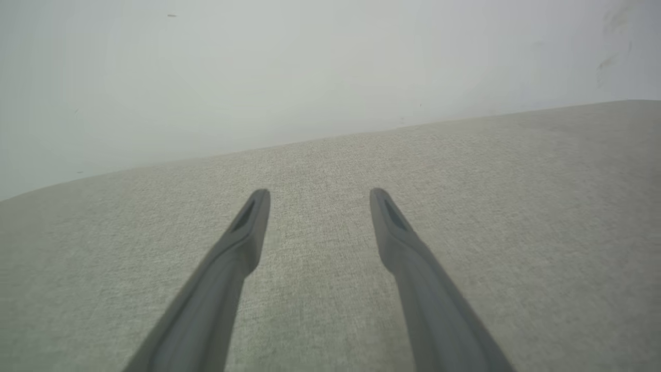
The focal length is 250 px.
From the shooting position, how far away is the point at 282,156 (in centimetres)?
30.3

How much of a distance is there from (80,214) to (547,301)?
1.216 ft

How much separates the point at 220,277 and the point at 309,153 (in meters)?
0.239

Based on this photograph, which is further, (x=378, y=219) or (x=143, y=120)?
(x=143, y=120)

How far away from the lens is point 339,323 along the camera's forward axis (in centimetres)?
12.9

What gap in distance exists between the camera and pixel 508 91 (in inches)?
20.37

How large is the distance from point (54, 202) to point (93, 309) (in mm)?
202

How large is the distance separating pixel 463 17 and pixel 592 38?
1.017 feet

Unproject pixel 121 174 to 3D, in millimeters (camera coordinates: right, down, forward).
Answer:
(-256, -4, 299)

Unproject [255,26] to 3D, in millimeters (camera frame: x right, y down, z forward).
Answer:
(-118, -238, 388)

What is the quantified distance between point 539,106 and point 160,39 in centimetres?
75.2

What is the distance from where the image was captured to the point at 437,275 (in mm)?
67

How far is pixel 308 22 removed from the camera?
0.397 m

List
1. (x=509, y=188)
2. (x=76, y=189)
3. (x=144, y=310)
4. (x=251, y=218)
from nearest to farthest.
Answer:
1. (x=251, y=218)
2. (x=144, y=310)
3. (x=509, y=188)
4. (x=76, y=189)

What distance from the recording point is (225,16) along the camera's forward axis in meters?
0.374

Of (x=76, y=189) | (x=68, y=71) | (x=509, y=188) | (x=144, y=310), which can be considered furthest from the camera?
(x=68, y=71)

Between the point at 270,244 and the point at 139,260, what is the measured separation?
94 mm

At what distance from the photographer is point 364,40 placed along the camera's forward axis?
0.423m

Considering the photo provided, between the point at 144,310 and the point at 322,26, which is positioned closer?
the point at 144,310

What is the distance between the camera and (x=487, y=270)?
146 mm

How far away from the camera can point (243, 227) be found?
0.082 metres

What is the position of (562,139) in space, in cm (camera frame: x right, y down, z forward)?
(25.6, -4.2, 27.0)

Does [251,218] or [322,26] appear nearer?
[251,218]
